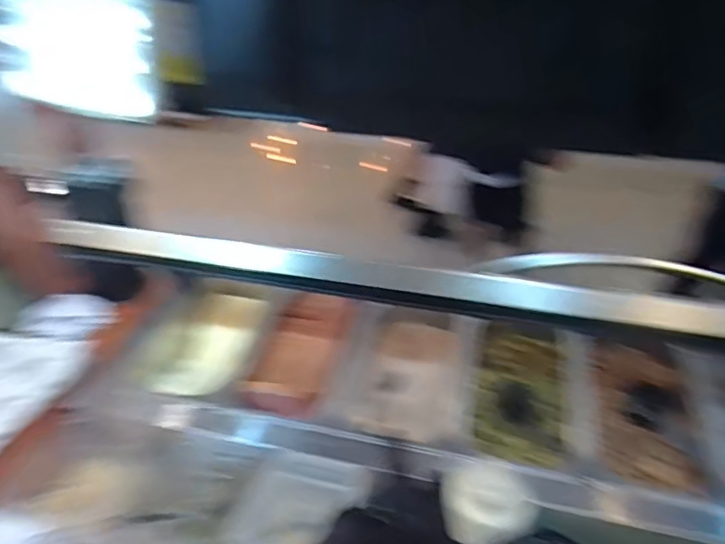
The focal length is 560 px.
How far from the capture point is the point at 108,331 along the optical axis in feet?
3.11

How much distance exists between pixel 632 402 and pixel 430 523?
1.880ft

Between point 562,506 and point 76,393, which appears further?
point 76,393

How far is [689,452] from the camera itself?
32.12 inches

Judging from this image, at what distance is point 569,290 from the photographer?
628 mm

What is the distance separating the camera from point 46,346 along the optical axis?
926 mm

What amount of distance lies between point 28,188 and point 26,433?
0.41 meters

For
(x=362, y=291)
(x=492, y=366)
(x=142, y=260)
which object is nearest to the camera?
(x=362, y=291)

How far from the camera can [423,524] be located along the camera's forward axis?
0.42 meters

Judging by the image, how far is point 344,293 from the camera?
27.67 inches

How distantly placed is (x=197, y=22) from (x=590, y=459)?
0.80m

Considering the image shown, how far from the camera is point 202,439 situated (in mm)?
825

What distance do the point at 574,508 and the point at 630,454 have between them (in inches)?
5.48

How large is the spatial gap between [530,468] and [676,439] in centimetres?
25.6

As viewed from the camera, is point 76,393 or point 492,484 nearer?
point 492,484

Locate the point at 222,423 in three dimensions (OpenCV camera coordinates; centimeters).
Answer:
(-20.6, 22.4, 82.7)

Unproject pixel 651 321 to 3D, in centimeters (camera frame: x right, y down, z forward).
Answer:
(31.2, 5.3, 60.4)

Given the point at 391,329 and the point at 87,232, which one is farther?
the point at 391,329

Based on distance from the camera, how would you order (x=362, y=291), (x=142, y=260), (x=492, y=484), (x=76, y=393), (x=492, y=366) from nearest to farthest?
(x=492, y=484)
(x=362, y=291)
(x=142, y=260)
(x=76, y=393)
(x=492, y=366)

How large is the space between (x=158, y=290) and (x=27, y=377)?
0.29 meters

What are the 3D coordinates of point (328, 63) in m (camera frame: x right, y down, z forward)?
(-0.048, -0.293, 0.786)

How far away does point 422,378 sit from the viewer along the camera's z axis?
3.038 ft

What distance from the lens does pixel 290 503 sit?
2.509ft
